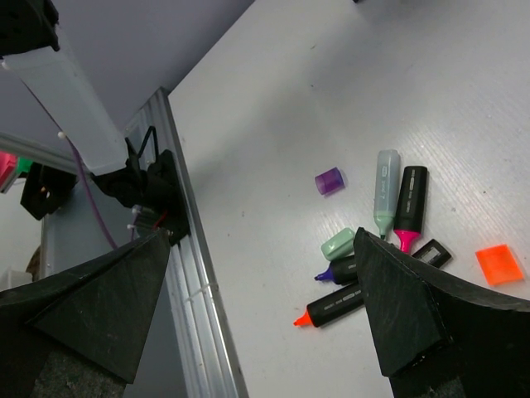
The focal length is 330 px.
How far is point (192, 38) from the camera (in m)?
0.696
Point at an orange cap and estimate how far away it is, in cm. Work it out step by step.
Position in the image: (499, 267)
Opposite edges: (492, 247), (506, 282)
Size in the image = √((506 − 492)² + (282 − 247)²) = 38 px
Real size ≈ 3.1 cm
Depth = focal length × real size ÷ size in the image = 330 × 3.1 ÷ 38 = 26.9 cm
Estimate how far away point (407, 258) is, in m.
0.107
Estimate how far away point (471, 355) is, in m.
0.062
